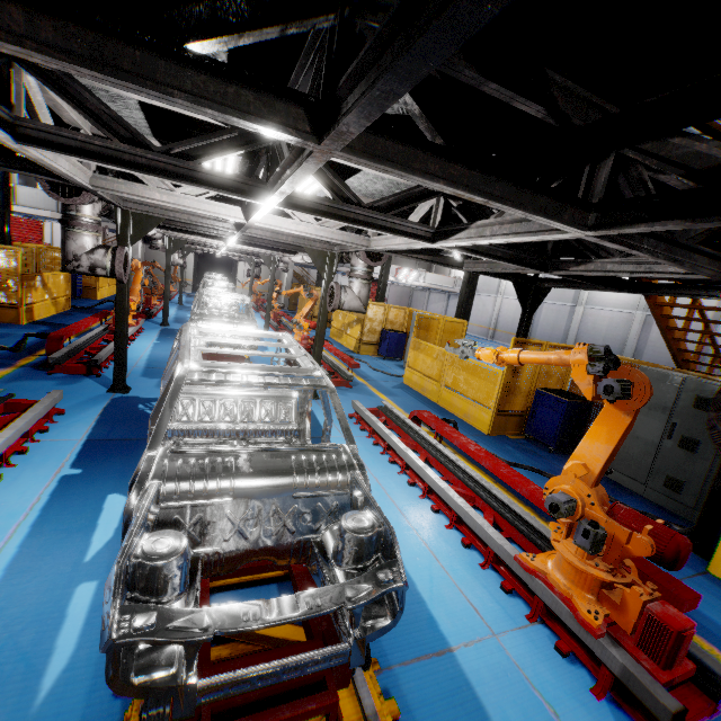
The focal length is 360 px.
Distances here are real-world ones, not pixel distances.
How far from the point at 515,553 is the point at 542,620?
57cm

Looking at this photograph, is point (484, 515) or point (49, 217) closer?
point (484, 515)

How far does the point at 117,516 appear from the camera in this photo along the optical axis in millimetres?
3787

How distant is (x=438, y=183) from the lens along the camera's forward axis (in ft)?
6.82

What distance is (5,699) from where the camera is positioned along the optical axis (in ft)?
7.11

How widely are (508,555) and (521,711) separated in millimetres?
1262

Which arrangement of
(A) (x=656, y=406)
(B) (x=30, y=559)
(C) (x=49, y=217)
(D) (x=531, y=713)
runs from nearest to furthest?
(D) (x=531, y=713) → (B) (x=30, y=559) → (A) (x=656, y=406) → (C) (x=49, y=217)

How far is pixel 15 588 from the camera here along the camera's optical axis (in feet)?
9.33

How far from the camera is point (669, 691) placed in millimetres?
2678

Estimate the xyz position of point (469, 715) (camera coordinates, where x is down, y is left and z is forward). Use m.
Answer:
(2.46, -0.75, 2.49)

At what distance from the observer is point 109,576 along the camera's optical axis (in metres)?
1.91

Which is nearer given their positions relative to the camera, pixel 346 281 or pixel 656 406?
pixel 656 406

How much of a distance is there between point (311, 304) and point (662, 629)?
12.3 metres

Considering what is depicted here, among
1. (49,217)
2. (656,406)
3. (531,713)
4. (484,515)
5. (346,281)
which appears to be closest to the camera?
(531,713)

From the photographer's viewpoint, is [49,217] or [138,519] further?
[49,217]

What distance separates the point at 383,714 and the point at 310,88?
3.88m

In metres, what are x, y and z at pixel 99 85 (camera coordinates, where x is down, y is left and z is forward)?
(-2.25, 2.13, 2.95)

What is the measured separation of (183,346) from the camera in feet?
12.6

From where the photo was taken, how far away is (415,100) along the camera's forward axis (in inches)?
75.4

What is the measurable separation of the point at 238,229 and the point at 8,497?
5.44 m

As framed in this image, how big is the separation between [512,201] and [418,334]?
9.20 meters

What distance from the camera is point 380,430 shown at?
644 centimetres

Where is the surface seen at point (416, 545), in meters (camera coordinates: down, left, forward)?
(2.11, -0.64, 4.11)
